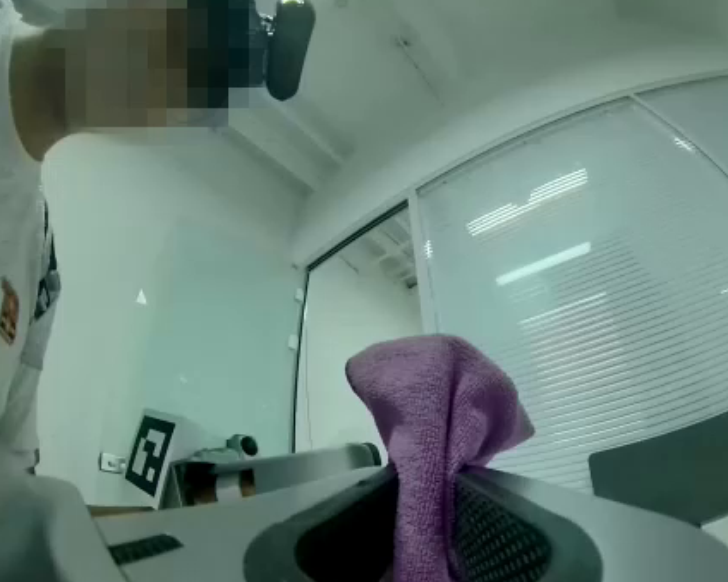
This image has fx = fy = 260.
need distance the surface at x=291, y=534 to the cloth @ x=430, y=498
Answer in mm. Digits only. 53
What is the depth value of the cloth @ x=430, y=498? Answer in mm. Digits only. 74
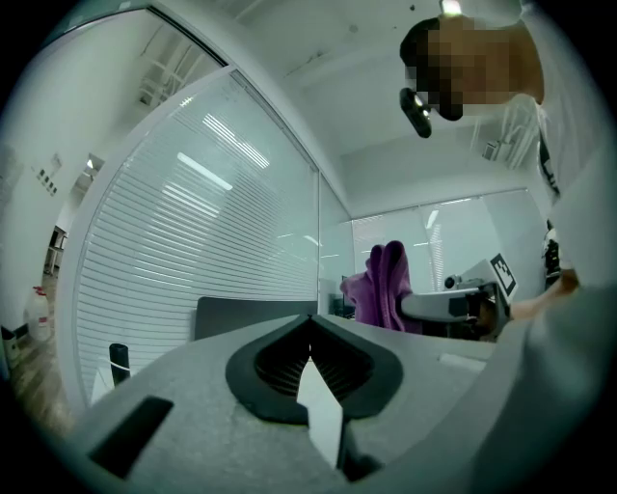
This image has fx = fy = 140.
need distance the cloth @ x=385, y=288 to the surface at x=415, y=318
Answer in mm. Digits only. 44
What is the depth value of the cloth @ x=385, y=288? Answer in mm. Digits only. 125
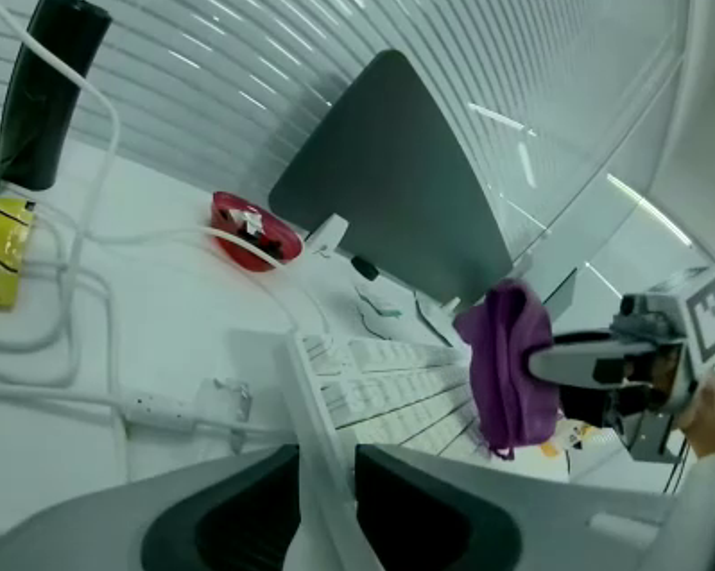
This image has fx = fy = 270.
need distance the cloth @ x=508, y=364 to the surface at x=79, y=235
Answer in mm. Digits only. 315
What is the depth value of the cloth @ x=508, y=364? Answer in mm. Digits only. 197
